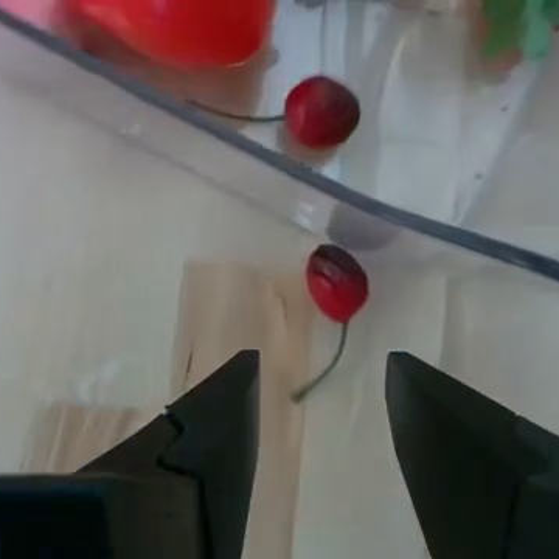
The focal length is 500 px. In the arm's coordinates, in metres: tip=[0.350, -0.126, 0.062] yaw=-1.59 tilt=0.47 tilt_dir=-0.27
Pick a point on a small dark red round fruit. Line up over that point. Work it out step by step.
Small dark red round fruit: pixel (322, 101)
Going straight down, the gripper lands at: (289, 360)
Error right in the picture ~ 0.009 m
Error up in the picture ~ 0.083 m
Picture right, in the arm's axes = (cos(yaw), sin(yaw)) = (cos(-1.59), sin(-1.59)) = (-0.019, -1.000)
Picture up, in the arm's axes = (-sin(yaw), cos(yaw)) = (1.000, -0.019)
Move = error right * picture right + error up * picture up = 0.009 * (-0.019, -1.000) + 0.083 * (1.000, -0.019) = (0.083, -0.011) m
New position = tip + move = (0.350, -0.126) + (0.083, -0.011) = (0.433, -0.137) m
Distance to move = sqrt(0.083**2 + (-0.011)**2) = 0.084 m
Already lined up (within 0.02 m)? 0.084 >= 0.02, so no
